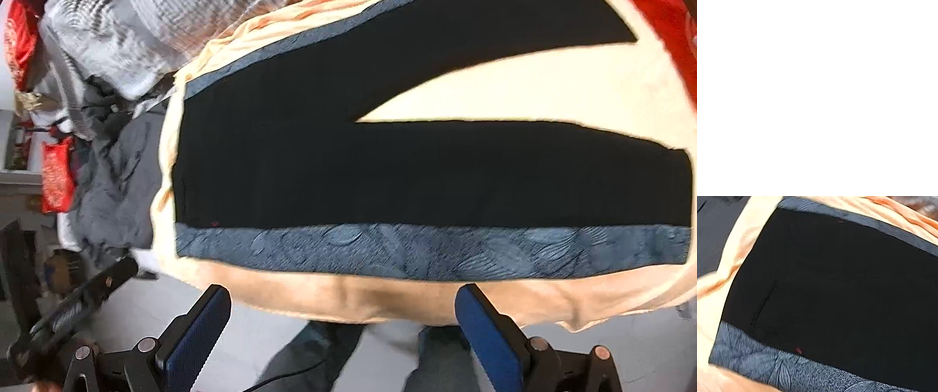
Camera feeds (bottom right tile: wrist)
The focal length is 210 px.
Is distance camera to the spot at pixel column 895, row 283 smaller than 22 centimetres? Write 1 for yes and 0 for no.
0
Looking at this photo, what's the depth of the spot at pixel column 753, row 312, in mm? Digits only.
303
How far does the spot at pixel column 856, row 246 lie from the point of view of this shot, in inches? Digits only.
14.8
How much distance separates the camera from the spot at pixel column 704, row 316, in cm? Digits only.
31.5
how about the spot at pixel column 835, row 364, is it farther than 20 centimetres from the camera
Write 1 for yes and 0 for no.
1
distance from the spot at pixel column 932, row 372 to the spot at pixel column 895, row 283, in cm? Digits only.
16.3
